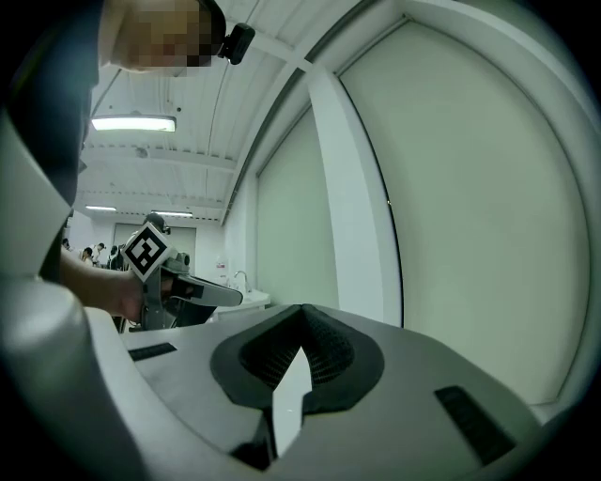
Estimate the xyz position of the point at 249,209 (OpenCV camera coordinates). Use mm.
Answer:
(-835, -471, 2202)

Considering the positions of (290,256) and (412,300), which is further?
(290,256)

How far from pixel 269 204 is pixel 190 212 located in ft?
12.854

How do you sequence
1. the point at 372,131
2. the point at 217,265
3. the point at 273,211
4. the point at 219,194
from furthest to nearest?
the point at 219,194 > the point at 217,265 > the point at 273,211 > the point at 372,131

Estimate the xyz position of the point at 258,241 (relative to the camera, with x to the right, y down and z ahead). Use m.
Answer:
(-0.632, 0.044, 2.077)

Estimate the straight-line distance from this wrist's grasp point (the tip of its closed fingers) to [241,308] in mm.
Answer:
1246

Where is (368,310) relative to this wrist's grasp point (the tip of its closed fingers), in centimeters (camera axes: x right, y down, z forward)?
(26.0, 21.4, 36.2)

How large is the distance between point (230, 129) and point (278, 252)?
1964 millimetres

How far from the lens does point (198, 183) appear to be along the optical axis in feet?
9.734

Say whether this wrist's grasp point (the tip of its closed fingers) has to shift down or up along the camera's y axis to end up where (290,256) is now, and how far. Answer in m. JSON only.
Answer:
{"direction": "down", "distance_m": 0.111}

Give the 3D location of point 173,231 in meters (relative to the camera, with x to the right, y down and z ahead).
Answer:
(-5.339, -0.311, 4.768)

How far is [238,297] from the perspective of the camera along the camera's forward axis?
0.739 ft

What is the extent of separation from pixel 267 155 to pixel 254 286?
197.9 centimetres

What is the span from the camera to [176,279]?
0.571ft

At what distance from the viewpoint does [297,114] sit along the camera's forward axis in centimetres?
127.7

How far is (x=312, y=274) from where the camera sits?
3.336ft

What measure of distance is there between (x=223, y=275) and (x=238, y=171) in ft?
7.307

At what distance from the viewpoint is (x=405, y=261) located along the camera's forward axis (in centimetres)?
51.6

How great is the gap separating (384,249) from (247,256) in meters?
1.951

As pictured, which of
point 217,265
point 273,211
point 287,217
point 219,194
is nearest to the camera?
point 287,217

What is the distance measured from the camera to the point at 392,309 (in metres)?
0.465

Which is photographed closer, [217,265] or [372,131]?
[372,131]

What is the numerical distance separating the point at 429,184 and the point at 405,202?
126 millimetres

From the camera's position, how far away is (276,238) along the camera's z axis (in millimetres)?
1553

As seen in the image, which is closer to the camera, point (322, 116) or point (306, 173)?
point (322, 116)

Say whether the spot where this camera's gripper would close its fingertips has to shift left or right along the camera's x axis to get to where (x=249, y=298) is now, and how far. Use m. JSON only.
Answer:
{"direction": "left", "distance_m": 0.521}

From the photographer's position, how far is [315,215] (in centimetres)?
103.1
